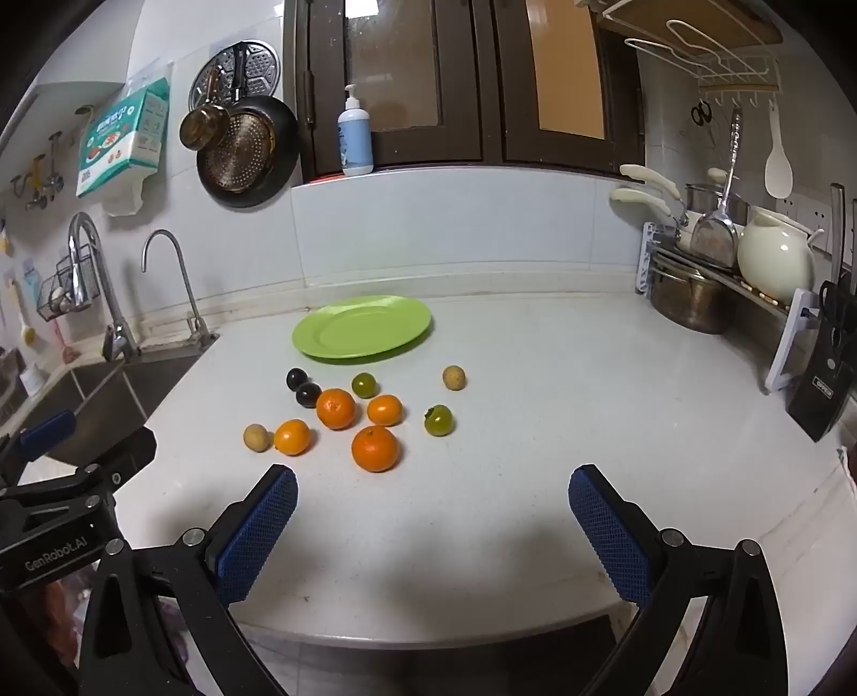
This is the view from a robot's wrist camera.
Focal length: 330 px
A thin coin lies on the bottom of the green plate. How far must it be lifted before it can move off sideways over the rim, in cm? 1.5
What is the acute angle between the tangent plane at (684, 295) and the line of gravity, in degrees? 4
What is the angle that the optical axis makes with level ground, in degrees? 29
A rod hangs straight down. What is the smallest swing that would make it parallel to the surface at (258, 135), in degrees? 2
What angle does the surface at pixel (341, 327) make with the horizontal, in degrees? 3
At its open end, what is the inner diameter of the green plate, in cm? 18.9
